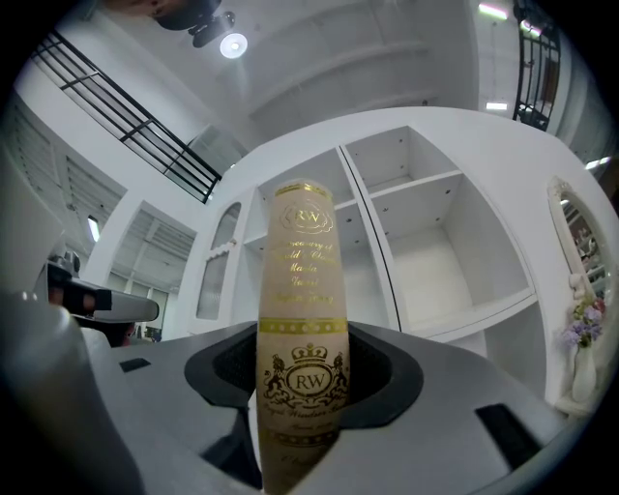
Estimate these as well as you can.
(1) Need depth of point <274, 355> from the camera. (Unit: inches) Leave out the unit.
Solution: 2.5
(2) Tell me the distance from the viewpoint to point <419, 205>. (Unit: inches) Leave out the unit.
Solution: 13.4
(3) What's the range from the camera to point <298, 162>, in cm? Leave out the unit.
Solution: 56.4
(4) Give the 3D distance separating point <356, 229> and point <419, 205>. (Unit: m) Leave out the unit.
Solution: 0.196
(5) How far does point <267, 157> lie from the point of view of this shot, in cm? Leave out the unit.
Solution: 156.5
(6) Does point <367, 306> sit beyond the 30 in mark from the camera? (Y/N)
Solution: N
